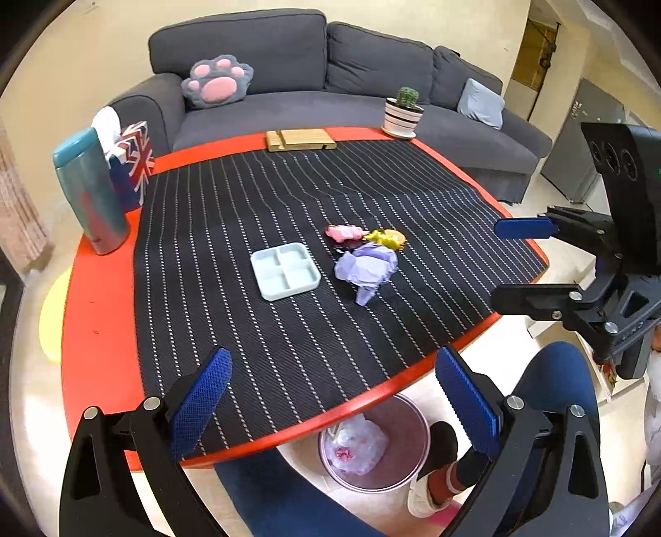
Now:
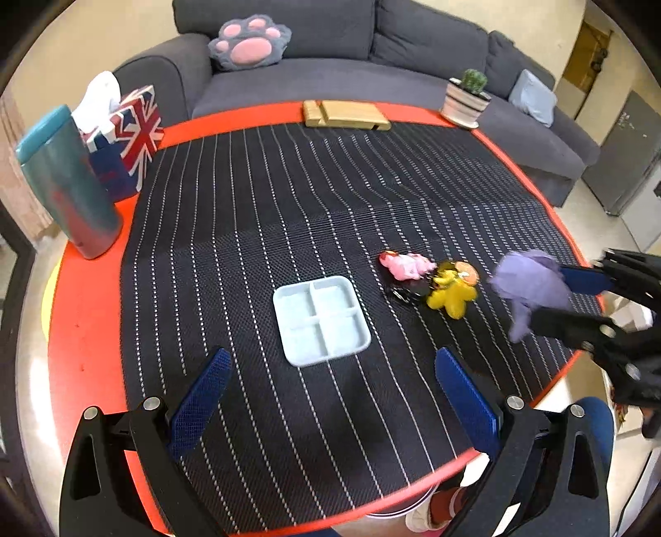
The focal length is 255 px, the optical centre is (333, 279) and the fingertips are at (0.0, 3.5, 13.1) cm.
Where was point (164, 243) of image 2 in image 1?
[168, 237]
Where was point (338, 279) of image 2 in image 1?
[295, 244]
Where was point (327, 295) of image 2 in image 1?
[288, 255]
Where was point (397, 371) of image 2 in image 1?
[344, 301]
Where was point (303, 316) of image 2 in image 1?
[272, 268]
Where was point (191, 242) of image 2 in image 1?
[190, 233]
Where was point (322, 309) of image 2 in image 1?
[284, 261]
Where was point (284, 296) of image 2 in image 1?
[258, 259]
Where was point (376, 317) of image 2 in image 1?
[324, 266]
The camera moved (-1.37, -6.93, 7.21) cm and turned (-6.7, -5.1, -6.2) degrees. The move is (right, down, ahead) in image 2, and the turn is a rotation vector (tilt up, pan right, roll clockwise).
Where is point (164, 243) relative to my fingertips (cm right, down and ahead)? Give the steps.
In image 1: (168, 237)
Lens distortion: too large to triangulate
Estimated depth ≈ 19.0 cm
Right of the camera ≈ -15.0 cm
Down from the camera ≈ -3.2 cm
From the fingertips = (right, down, depth) - fingertips = (-15.0, -3.2, 19.0) - (0.0, 3.5, 13.1) = (-15.0, -6.7, 5.9) cm
Would closing now pinch that exact spot? no
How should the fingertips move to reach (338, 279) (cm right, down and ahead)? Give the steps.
In image 1: (295, 244)
Lens distortion: small
Corrected for the turn = (295, 244) rotated by (6.7, 5.1, 6.2) degrees = (323, 211)
Parallax in y = 211 - 279 = -68 px
Pixels from centre = 211 - 279 = -68 px
Depth = (focal length * move down - pixels from centre * move ahead) / parallax = (255 * (-6.93) - (-68) * 7.21) / (-68) = (-1767.15 - (-490.28)) / (-68) = -1276.87 / (-68) = 18.8 cm
Right of the camera = (x - centre x) * depth / focal length = (338 - 333) * 18.8 / 255 = 0.4 cm
Down from the camera = (y - centre y) * depth / focal length = (279 - 279) * 18.8 / 255 = 0.0 cm
From the fingertips = (right, down, depth) - fingertips = (0.4, 0.0, 18.8) - (0.0, 3.5, 13.1) = (0.4, -3.5, 5.7) cm
Would closing now pinch that exact spot? no
